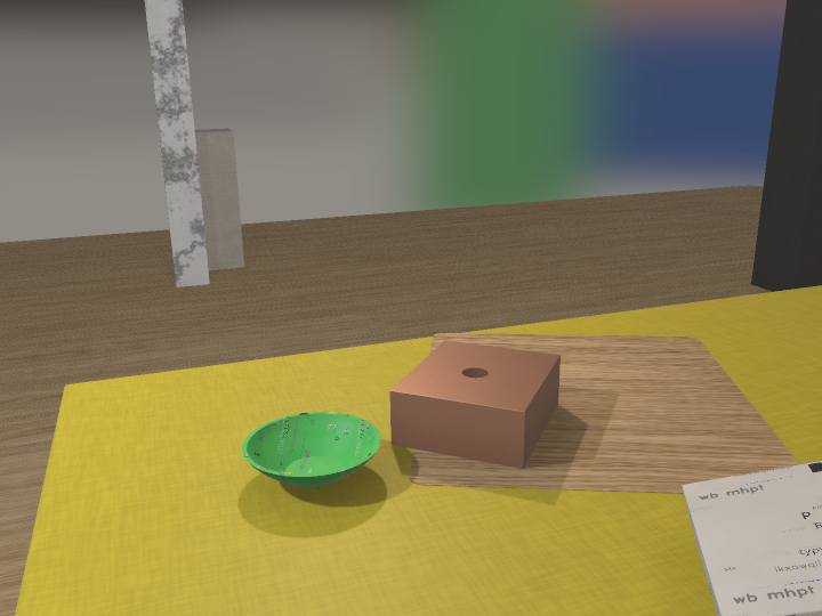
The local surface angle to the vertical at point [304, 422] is 40°.
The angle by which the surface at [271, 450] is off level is 40°.
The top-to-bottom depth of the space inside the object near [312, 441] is 0.026 meters.
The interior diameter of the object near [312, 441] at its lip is 0.102 meters.
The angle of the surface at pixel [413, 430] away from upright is 0°.
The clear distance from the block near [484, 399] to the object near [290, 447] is 0.023 meters.
